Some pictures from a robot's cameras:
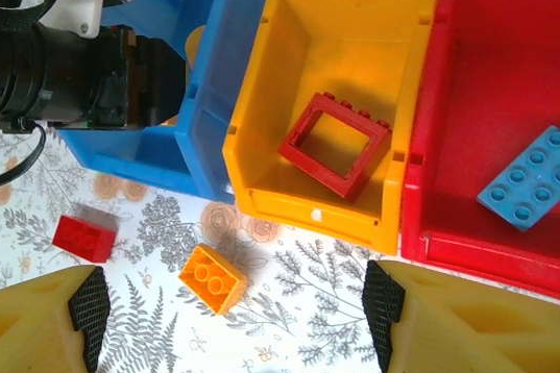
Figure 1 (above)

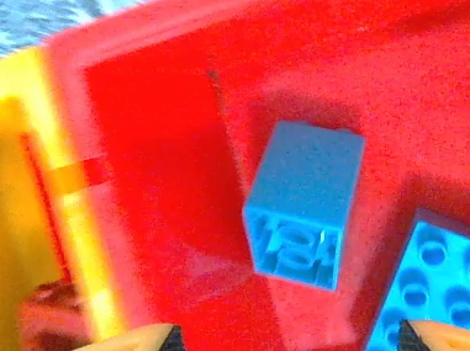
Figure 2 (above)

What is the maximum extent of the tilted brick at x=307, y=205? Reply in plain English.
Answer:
It comes to about 5.5 cm.
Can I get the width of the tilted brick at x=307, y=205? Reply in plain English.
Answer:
About 3.2 cm across.
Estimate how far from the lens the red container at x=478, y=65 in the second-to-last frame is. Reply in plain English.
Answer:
Somewhere near 30.0 cm.
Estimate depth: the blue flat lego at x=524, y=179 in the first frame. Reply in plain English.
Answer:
That's 24.7 cm.
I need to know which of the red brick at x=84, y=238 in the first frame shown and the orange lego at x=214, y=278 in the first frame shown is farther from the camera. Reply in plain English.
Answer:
I'd go with the red brick.
